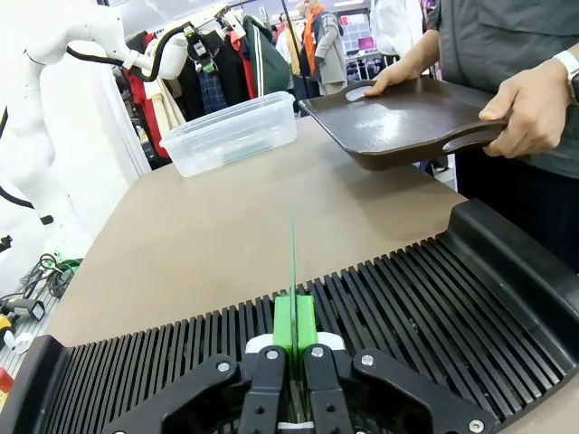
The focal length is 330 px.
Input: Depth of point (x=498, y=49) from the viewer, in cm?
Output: The estimated depth of point (x=498, y=49) from the camera is 33.9 centimeters.
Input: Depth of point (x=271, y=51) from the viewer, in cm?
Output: The estimated depth of point (x=271, y=51) from the camera is 167.0 centimeters.
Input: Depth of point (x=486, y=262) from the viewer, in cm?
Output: The estimated depth of point (x=486, y=262) from the camera is 23.3 centimeters.
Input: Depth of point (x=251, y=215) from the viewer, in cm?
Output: The estimated depth of point (x=251, y=215) from the camera is 47.5 centimeters.
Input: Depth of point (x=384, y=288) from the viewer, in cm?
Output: The estimated depth of point (x=384, y=288) from the camera is 25.0 centimeters.
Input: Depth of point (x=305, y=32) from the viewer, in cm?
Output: The estimated depth of point (x=305, y=32) from the camera is 291.9 centimeters.
